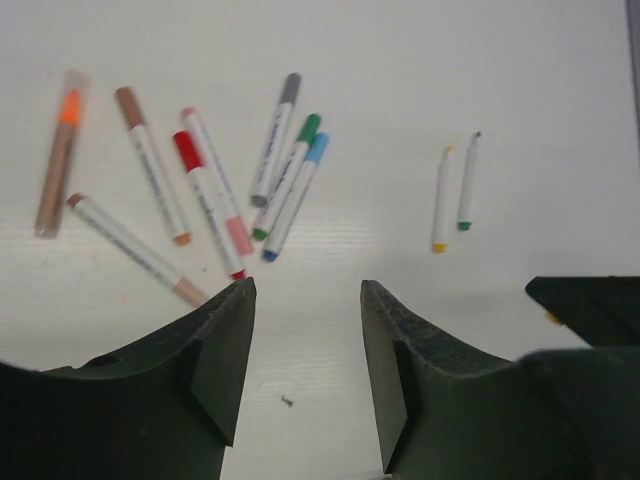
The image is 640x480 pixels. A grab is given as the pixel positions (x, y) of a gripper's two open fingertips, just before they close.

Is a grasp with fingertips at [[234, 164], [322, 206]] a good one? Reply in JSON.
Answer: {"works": true}

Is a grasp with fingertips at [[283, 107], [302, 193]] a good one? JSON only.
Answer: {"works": false, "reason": "too_narrow"}

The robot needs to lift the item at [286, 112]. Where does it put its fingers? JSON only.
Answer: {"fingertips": [[249, 137], [332, 173]]}

